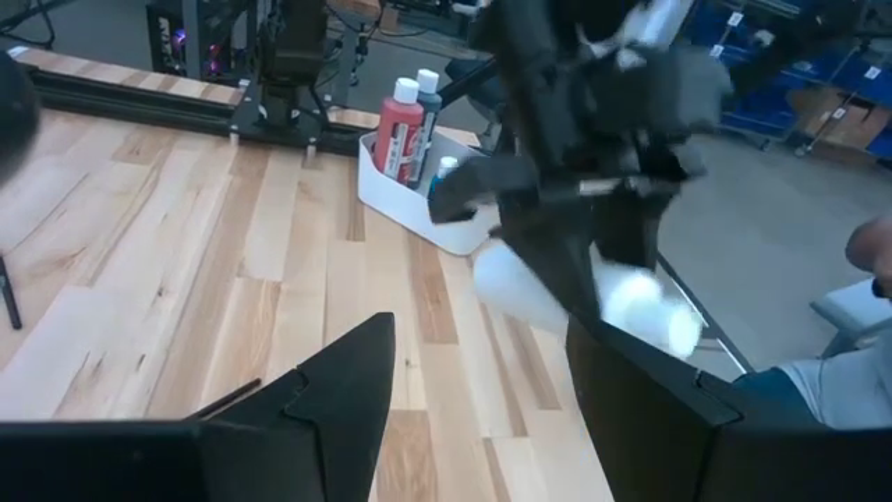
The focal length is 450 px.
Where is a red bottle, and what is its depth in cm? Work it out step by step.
Location: (400, 109)
Opposite edges: (387, 175), (410, 80)
Apparent size = sqrt((410 - 387)^2 + (175 - 80)^2) = 98 px
Actual size ≈ 11.7 cm
Distance = focal length * actual size / apparent size = 450 * 11.7 / 98 = 53.7 cm
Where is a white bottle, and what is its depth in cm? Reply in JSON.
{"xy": [651, 315], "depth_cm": 22.3}
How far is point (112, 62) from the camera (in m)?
2.533
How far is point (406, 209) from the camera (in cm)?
57.1
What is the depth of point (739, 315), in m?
2.263
